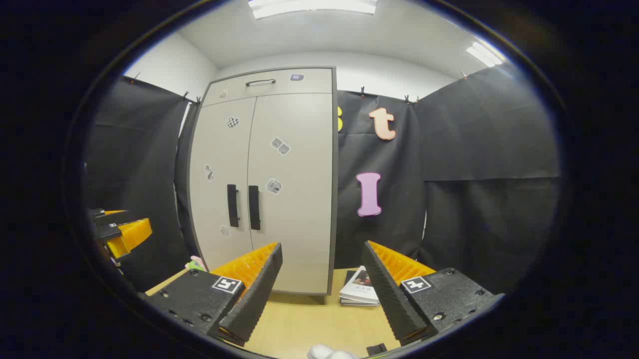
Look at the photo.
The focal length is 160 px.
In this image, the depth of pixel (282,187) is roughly 45.2 cm.
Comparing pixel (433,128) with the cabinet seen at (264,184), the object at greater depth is pixel (433,128).
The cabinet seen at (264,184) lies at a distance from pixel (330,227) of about 24.1 cm.
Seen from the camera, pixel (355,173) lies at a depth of 102.7 cm.
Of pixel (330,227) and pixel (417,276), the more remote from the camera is pixel (330,227).
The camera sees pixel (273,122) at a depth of 45.0 cm.
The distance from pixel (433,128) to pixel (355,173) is 72.0 cm.
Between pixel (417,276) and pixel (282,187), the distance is 41.9 cm.
